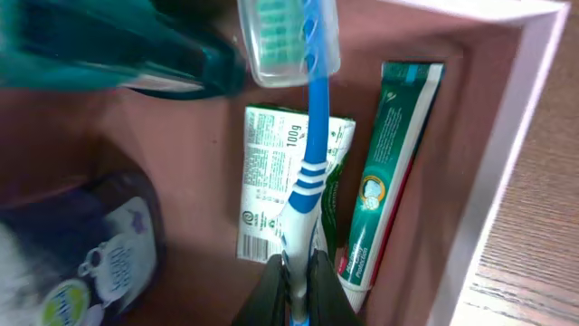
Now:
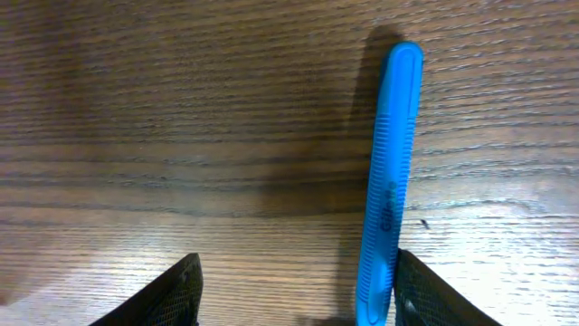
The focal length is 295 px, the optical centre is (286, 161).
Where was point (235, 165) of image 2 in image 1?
out of view
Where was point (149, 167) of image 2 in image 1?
[536, 295]
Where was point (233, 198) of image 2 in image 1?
out of view
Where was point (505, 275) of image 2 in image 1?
out of view
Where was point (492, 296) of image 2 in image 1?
out of view
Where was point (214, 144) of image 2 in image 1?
out of view
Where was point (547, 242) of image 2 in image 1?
out of view
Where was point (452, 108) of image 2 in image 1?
out of view
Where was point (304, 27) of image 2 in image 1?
out of view
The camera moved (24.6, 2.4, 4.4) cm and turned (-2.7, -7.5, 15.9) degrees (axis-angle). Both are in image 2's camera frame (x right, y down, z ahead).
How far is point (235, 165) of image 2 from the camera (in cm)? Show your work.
Same point in image 1: out of view, so can't triangulate
Depth ≈ 10.8 cm
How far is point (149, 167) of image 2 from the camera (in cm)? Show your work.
Same point in image 1: (536, 295)
Lens distortion: small
Corrected for the turn = (536, 295) rotated by (2.7, 7.5, -15.9) degrees = (636, 209)
Disparity in x = 636 − 149 = 487 px
Pixels from centre = 636 − 286 = 350 px
Depth = (focal length × move right − pixels from centre × move ahead) / disparity = (295 × 24.6 − 350 × 4.4) / 487 = (7257 − 1540) / 487 = 5717 / 487 = 11.7 cm
